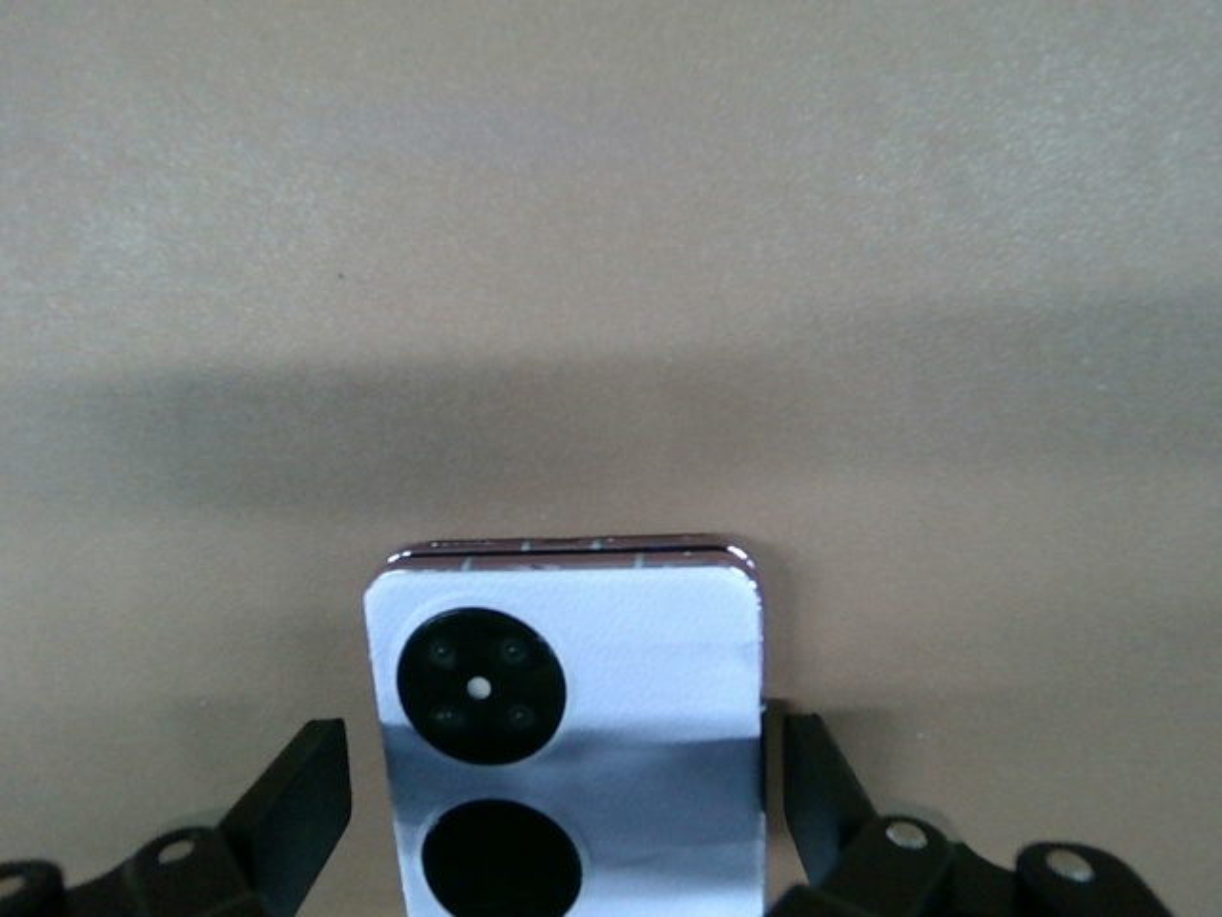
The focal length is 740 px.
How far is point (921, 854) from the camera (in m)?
0.099
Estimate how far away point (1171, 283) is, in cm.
12.5
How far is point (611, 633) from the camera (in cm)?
12.5
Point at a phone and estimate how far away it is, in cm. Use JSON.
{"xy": [569, 682], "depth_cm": 12.7}
